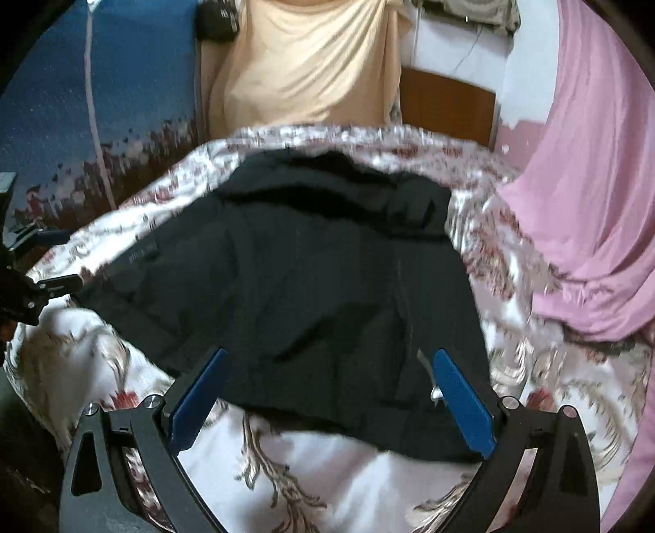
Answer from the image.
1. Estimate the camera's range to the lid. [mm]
I can't see the lid here.
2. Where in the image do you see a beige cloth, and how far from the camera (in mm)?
<311, 65>, 1107 mm
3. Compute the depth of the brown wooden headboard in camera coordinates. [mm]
It's about 1255 mm away.
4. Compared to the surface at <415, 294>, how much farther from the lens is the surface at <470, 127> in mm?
1017 mm behind.
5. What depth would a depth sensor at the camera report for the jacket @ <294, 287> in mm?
About 299 mm.
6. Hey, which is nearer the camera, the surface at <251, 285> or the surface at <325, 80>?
That would be the surface at <251, 285>.
